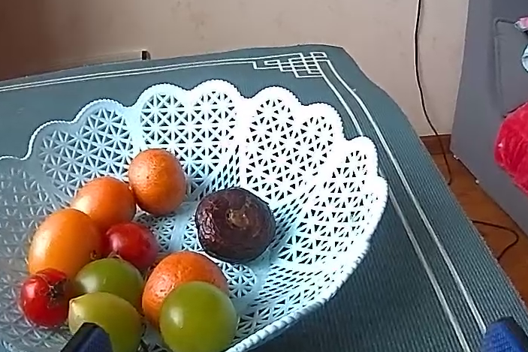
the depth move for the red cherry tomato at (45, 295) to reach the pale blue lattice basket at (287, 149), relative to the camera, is farther
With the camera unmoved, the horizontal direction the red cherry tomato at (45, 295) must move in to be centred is right.
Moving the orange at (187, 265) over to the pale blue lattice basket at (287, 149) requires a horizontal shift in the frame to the right.
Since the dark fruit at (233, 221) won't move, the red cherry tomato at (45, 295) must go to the right in the image to meet it.
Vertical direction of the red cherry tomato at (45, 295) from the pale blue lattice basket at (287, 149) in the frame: down
